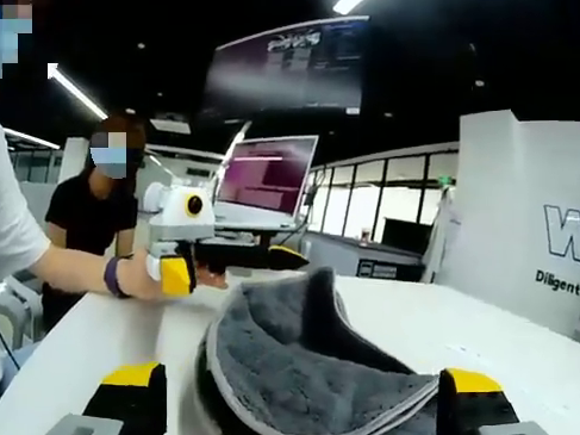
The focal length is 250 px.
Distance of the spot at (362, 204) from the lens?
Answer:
5.07 metres.
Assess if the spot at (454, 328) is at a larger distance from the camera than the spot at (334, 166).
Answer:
No.
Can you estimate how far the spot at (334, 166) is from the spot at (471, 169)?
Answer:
4.00 metres.
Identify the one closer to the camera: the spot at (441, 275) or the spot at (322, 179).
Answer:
The spot at (441, 275).
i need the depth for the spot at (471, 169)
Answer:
2.28 metres.
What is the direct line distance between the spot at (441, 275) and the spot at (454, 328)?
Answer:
2.36 metres.
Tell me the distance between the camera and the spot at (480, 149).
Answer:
2.18 metres.
